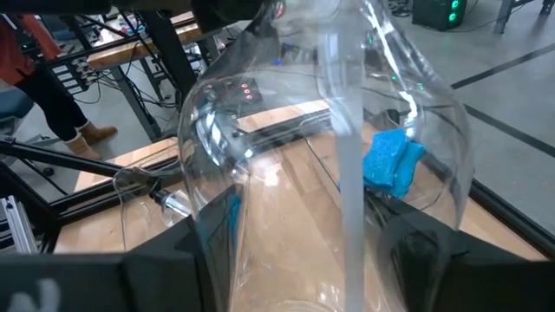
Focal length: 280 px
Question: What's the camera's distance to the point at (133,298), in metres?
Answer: ~0.03 m.

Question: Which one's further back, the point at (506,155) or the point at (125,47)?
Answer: The point at (125,47).

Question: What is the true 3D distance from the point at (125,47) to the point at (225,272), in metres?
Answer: ~2.32 m.

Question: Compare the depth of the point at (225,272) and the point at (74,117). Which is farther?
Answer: The point at (74,117).

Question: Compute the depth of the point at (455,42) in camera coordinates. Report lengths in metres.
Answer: ~2.99 m.

